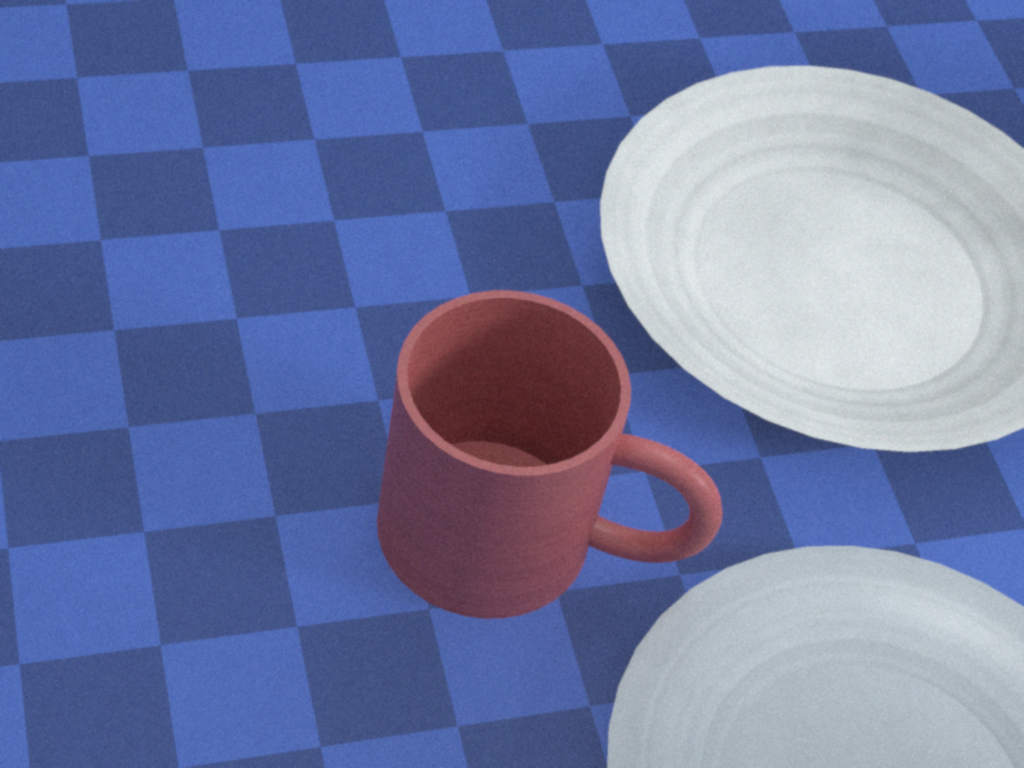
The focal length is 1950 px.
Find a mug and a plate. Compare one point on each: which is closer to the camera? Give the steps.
Mug: at (517, 413), depth ≈ 63.8 cm
Plate: at (829, 254), depth ≈ 72.8 cm
Comparison: 63.8 < 72.8
Closer: mug
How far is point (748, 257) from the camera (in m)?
0.722
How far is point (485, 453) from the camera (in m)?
0.649
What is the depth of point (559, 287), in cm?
70.5
